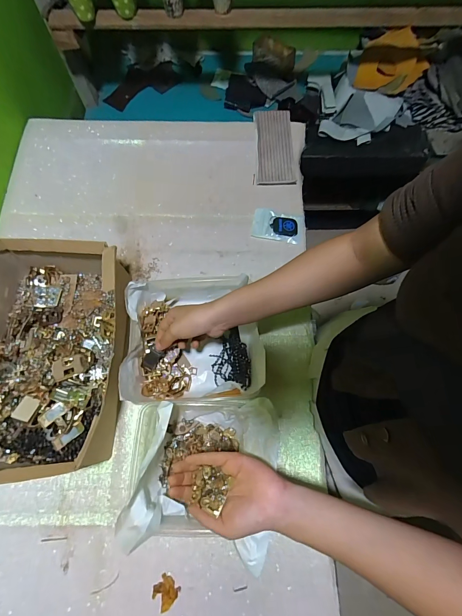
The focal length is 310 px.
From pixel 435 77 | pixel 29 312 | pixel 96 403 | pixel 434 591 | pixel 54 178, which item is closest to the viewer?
pixel 434 591

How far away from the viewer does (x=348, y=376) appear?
14.41 inches

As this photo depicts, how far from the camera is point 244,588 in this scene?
43.2cm

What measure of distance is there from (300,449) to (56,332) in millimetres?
443

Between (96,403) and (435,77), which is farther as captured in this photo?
(435,77)

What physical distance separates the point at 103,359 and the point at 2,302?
20.6 centimetres

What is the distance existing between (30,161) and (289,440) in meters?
0.733

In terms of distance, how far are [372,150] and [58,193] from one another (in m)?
0.765

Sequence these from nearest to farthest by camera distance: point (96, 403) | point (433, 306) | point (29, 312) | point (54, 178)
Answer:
point (433, 306) < point (96, 403) < point (29, 312) < point (54, 178)

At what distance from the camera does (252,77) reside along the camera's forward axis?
2.850 ft

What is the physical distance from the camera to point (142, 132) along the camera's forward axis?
667mm

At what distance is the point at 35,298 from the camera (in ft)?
1.765

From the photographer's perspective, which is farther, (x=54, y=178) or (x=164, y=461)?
(x=54, y=178)

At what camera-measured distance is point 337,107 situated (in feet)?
2.634

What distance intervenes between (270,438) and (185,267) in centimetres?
33.8

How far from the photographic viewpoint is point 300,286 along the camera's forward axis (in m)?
0.400

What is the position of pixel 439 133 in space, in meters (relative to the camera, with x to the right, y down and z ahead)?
(0.552, -0.462, 0.825)

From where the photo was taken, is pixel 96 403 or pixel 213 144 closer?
pixel 96 403

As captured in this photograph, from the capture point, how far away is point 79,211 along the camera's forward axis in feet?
2.031

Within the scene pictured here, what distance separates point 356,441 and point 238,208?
1.549 ft

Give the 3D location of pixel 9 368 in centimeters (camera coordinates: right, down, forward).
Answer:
(-34.1, 9.4, 48.0)

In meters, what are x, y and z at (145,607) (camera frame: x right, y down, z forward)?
(-0.116, 0.405, 0.421)

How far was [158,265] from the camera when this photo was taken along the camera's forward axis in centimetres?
59.1
